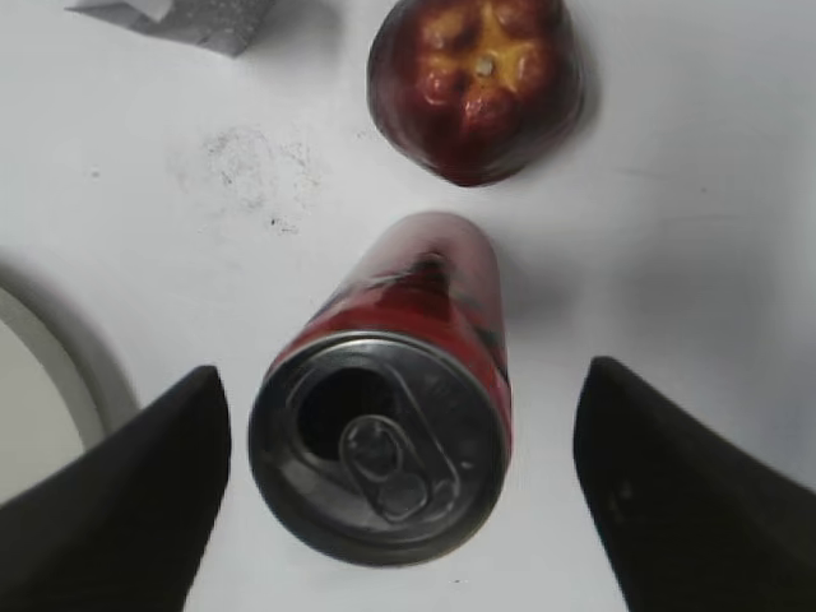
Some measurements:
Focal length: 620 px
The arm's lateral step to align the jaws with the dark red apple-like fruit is 2.1cm to the right.
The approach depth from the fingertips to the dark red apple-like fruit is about 7.8cm.
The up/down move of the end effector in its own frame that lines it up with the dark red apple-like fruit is 5.3cm up.
